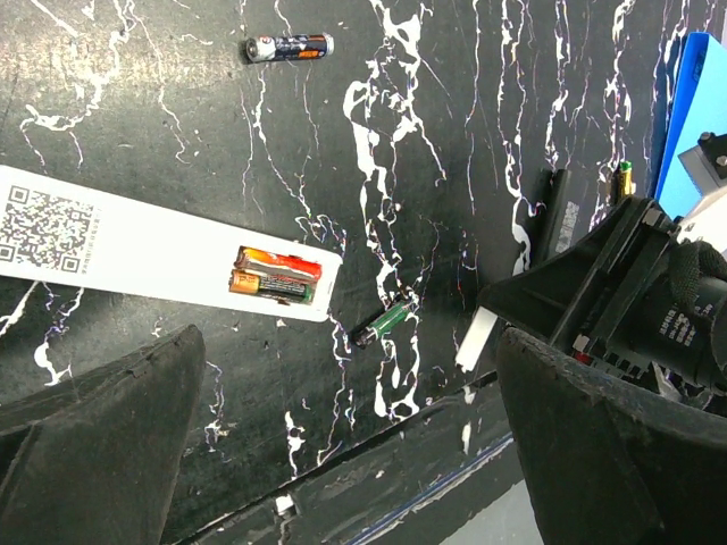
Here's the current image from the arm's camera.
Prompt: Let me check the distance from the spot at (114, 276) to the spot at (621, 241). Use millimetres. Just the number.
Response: 259

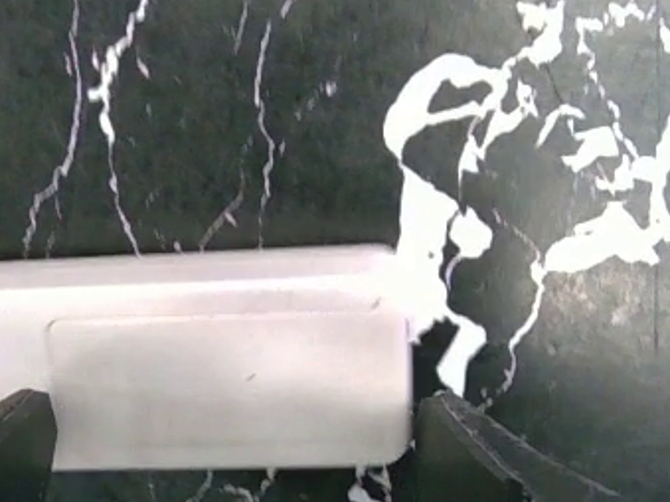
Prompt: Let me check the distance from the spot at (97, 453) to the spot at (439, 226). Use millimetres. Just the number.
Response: 74

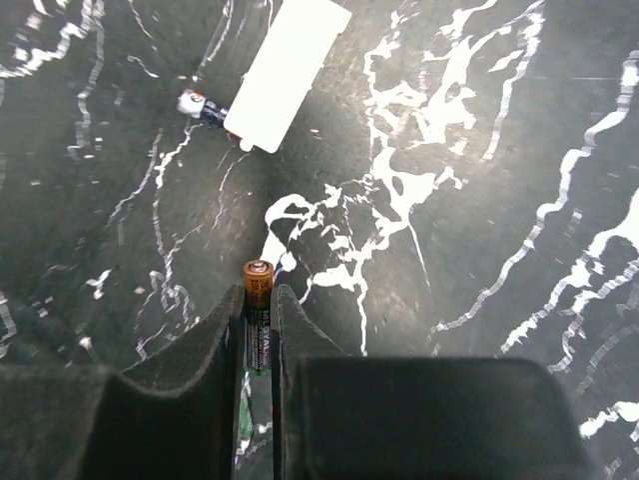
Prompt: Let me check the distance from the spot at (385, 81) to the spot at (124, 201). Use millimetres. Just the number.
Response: 125

